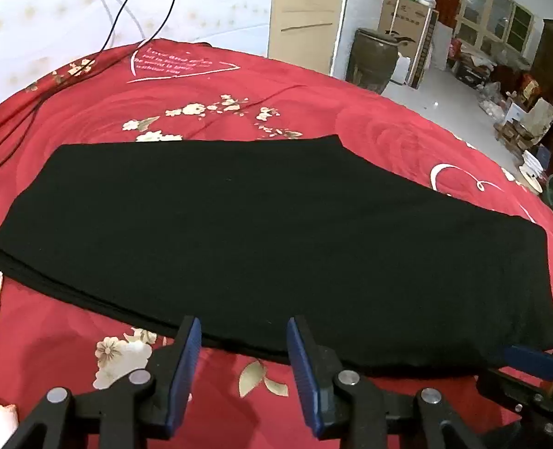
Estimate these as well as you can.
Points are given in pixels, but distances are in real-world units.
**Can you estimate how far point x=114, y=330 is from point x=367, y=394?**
6.5 inches

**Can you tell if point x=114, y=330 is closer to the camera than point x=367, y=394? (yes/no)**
No

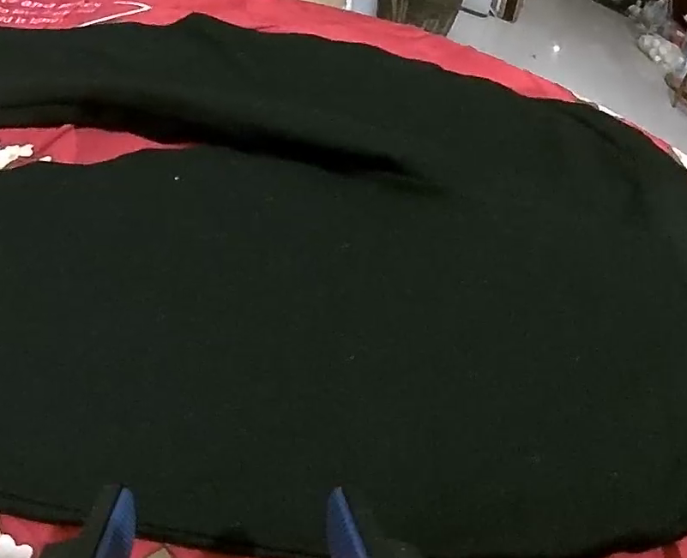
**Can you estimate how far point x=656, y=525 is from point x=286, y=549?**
6.0 inches

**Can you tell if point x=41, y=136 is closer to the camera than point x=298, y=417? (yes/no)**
No

